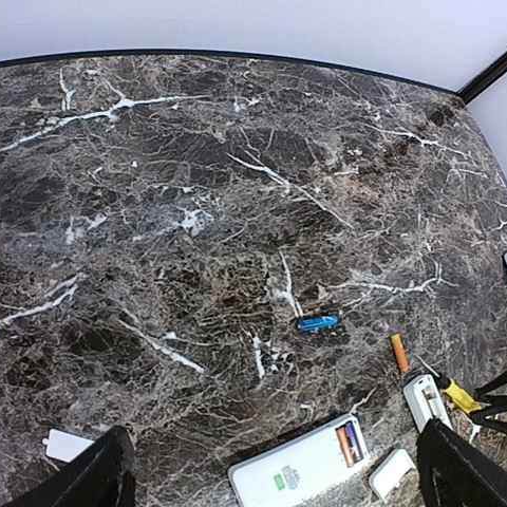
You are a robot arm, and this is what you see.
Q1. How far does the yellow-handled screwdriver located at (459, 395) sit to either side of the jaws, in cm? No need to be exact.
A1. 23 cm to the right

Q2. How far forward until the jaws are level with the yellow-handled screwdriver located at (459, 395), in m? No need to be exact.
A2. 0.22 m

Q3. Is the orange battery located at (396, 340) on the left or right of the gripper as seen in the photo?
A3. right

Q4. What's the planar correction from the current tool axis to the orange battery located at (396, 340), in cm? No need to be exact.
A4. 14 cm to the right, then 16 cm down

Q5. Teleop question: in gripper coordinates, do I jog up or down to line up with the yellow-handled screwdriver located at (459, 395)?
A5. down

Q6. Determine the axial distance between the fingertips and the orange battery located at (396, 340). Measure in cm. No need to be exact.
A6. 25 cm

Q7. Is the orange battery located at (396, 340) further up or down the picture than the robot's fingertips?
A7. up

